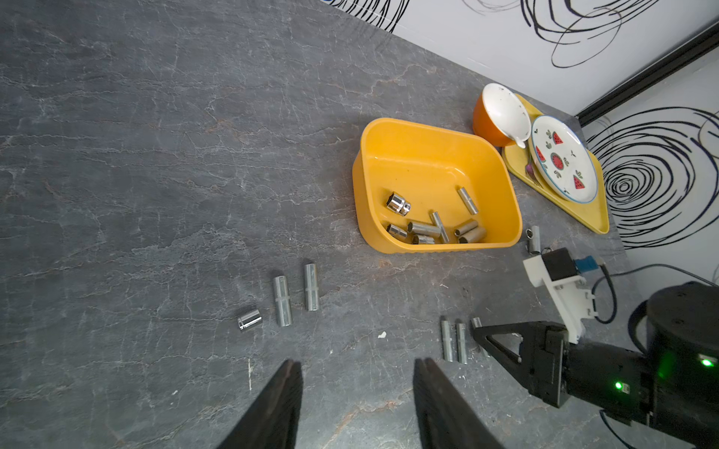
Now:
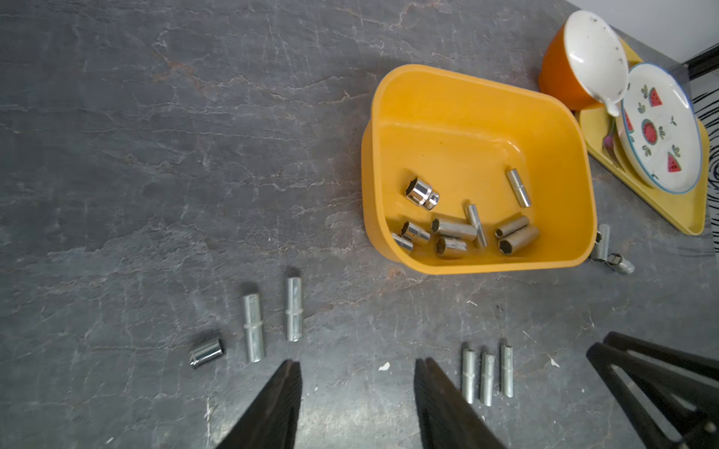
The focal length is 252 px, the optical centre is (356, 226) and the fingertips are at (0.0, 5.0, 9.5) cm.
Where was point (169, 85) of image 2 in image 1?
[216, 134]
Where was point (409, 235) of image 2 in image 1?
[392, 232]
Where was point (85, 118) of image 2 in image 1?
[159, 156]
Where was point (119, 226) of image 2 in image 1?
[182, 230]
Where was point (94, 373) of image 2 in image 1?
[164, 338]
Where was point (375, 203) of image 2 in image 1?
[369, 208]
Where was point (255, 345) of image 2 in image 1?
[285, 313]
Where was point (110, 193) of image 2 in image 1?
[176, 207]
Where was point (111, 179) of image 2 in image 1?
[176, 197]
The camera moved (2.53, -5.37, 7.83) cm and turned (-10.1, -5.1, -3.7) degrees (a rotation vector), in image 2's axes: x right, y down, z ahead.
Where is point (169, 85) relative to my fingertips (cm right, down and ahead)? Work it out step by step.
In image 1: (216, 134)
Lens distortion: small
Corrected for the turn = (216, 134) rotated by (10.1, 5.1, 3.7) degrees = (241, 76)
Disparity in x = 241 - 169 = 72 px
Pixels from centre = 241 - 356 = -115 px
Depth = (focal length * move right - pixels from centre * move ahead) / disparity = (252 * 2.53 - (-115) * 7.83) / 72 = (637.56 - (-900.45)) / 72 = 1538.01 / 72 = 21.4 cm
Right of the camera ~ -16.0 cm
Down from the camera ~ -11.3 cm
From the fingertips = (right, down, depth) - fingertips = (-16.0, -11.3, 21.4) - (0.0, 5.0, 9.5) = (-16.0, -16.3, 11.9) cm
Between the fingers? no
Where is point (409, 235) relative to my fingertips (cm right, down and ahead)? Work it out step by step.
In image 1: (392, 232)
Lens distortion: small
Corrected for the turn = (392, 232) rotated by (10.1, 5.1, 3.7) degrees = (417, 190)
Disparity in y = 190 - 235 = -45 px
Pixels from centre = 190 - 226 = -36 px
Depth = (focal length * move down - pixels from centre * move ahead) / disparity = (252 * (-5.37) - (-36) * 7.83) / (-45) = (-1353.24 - (-281.88)) / (-45) = -1071.36 / (-45) = 23.8 cm
Right of the camera ~ 5.0 cm
Down from the camera ~ 0.7 cm
From the fingertips = (right, down, depth) - fingertips = (5.0, 0.7, 23.8) - (0.0, 5.0, 9.5) = (5.0, -4.3, 14.3) cm
Between the fingers? no
